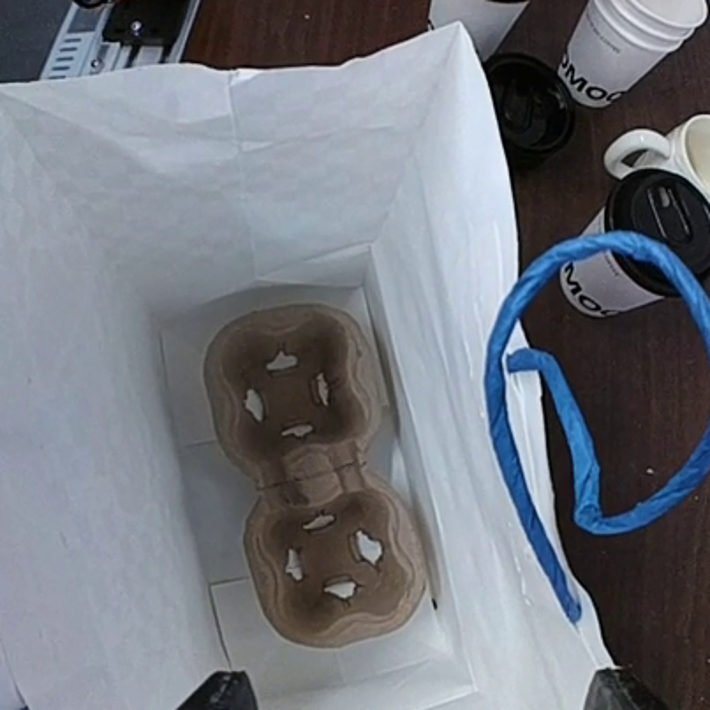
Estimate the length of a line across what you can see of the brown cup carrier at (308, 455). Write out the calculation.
Physical size ≈ 21.8 cm
Endpoints: (270, 310), (358, 640)
Size in pixels = √((358 − 270)² + (640 − 310)²) = 342 px
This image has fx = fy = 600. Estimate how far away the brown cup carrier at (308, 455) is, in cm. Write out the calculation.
Distance from the camera = focal length × physical size ÷ size in pixels = 600 × 21.8 ÷ 342 = 38.2 cm
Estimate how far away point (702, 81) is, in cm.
53.9
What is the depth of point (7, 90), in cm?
13.1
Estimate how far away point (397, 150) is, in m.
0.234
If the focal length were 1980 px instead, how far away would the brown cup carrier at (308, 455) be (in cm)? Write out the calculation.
Distance from the camera = focal length × physical size ÷ size in pixels = 1980 × 21.8 ÷ 342 = 126.2 cm
